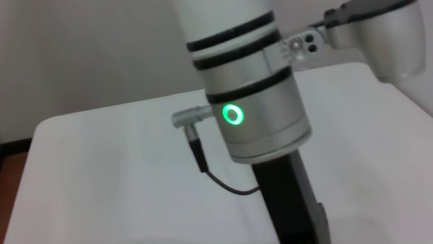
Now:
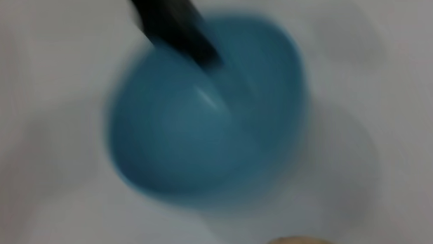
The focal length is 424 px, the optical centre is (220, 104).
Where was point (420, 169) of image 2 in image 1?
out of view
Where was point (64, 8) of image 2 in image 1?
[182, 140]
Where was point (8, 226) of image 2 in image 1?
out of view
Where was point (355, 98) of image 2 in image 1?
out of view
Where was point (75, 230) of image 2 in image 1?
out of view
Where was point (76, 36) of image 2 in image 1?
[188, 174]
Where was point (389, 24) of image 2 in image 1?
out of view
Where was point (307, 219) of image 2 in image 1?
out of view
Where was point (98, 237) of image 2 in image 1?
out of view
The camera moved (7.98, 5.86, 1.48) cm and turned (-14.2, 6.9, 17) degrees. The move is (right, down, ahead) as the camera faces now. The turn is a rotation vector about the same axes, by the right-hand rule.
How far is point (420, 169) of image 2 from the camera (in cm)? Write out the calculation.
Same point in image 1: out of view, so can't triangulate
Estimated depth ~ 31.7 cm
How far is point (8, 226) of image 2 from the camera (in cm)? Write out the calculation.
Same point in image 1: out of view, so can't triangulate
Estimated depth ~ 37.5 cm
